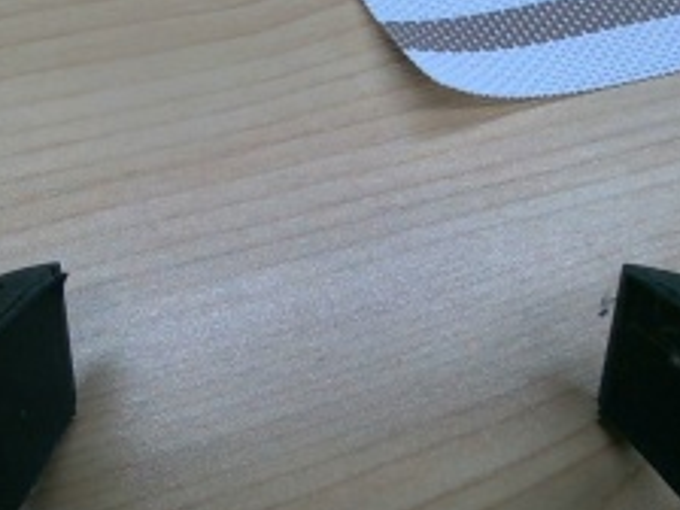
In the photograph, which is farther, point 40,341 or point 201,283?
point 201,283

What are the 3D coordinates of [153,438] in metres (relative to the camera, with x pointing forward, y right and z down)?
(0.097, -0.028, 0.028)

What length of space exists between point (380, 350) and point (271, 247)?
0.026m

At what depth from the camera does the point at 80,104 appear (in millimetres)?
126

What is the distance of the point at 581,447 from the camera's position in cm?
10.3

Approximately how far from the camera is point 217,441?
0.098m

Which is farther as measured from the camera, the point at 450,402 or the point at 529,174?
the point at 529,174

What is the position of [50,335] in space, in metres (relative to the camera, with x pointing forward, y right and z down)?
(0.080, -0.037, 0.010)

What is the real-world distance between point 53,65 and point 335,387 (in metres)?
0.087

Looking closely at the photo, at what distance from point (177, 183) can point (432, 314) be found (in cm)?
5.1

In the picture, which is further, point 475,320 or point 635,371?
point 475,320

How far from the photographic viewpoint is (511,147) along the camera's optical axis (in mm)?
129

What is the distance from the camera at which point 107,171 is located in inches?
4.67

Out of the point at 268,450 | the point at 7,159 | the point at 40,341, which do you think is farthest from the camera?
the point at 7,159

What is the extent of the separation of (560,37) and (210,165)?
7.9 cm

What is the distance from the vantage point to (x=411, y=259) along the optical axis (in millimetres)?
116

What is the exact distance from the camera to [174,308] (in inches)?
4.22

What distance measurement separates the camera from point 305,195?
120mm

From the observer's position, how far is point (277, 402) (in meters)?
0.101

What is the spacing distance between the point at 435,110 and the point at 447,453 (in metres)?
0.066

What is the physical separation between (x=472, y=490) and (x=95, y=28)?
115mm

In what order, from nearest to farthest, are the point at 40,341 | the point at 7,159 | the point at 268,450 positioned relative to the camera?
the point at 40,341 → the point at 268,450 → the point at 7,159

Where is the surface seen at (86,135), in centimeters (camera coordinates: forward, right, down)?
(12.2, -4.9, -2.3)
